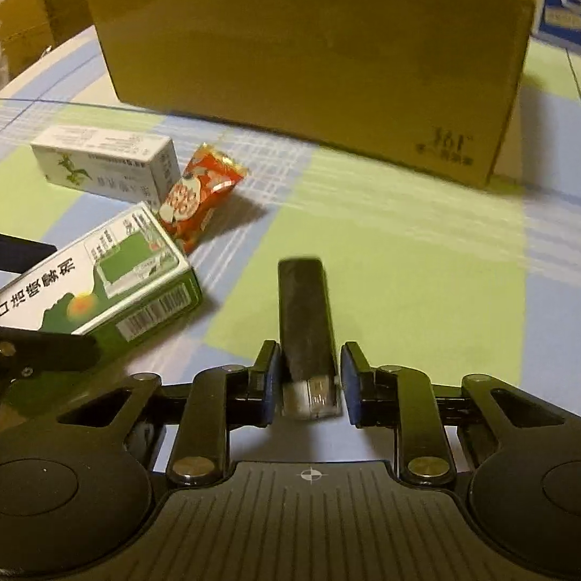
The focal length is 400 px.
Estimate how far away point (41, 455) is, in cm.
5.1
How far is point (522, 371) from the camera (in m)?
0.165
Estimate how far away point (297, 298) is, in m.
0.184
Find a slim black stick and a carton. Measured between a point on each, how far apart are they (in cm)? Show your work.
Slim black stick: pixel (305, 313), depth ≈ 17.7 cm
Carton: pixel (97, 281), depth ≈ 16.6 cm
Gap across the image ≈ 9.6 cm
Depth gap = 17.7 - 16.6 = 1.1 cm
Distance = sqrt(gap across the image^2 + depth gap^2) = sqrt(9.6^2 + 1.1^2) = 9.7 cm
